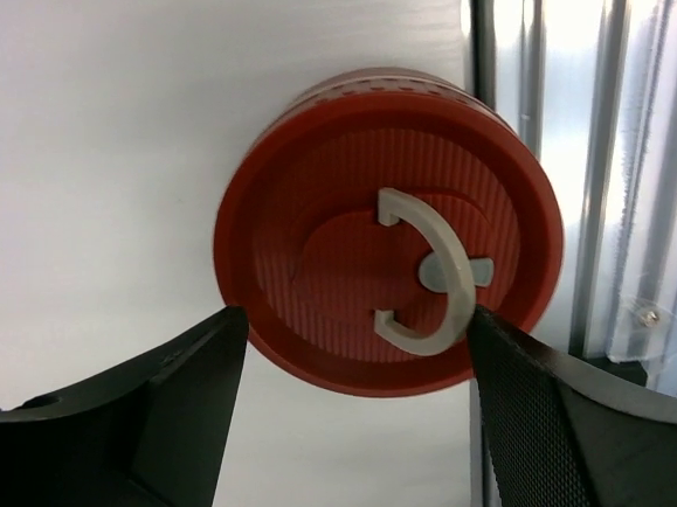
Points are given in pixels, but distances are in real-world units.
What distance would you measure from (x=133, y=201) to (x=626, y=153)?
8.56 inches

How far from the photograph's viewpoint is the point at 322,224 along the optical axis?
14.4 cm

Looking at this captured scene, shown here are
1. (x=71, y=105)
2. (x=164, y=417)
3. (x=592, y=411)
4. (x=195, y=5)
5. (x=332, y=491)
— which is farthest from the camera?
(x=332, y=491)

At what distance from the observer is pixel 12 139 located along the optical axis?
199 mm

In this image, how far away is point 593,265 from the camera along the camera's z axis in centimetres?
21.6

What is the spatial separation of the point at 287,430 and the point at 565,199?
208 mm

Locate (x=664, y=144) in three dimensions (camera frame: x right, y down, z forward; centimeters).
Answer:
(13.6, -4.6, 18.6)

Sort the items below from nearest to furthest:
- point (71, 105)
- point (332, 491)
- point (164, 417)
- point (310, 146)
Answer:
point (164, 417), point (310, 146), point (71, 105), point (332, 491)

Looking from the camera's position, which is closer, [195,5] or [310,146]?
[310,146]

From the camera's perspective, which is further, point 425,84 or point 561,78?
point 561,78

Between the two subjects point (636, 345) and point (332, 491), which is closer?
point (636, 345)

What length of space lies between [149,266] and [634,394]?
0.211 metres

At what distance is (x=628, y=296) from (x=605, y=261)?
2.6cm

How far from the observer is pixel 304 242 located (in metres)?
0.150

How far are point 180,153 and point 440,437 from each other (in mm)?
223

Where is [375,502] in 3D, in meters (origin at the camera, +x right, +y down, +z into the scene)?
(0.027, 0.177, 0.319)

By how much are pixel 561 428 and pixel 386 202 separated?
0.081m

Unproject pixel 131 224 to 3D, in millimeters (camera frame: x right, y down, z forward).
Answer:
(-98, -14, 217)

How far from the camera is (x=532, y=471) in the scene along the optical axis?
0.298 ft

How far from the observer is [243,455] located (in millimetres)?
298

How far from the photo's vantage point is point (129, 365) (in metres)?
0.097

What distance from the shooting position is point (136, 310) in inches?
9.55

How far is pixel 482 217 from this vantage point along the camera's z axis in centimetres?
14.2
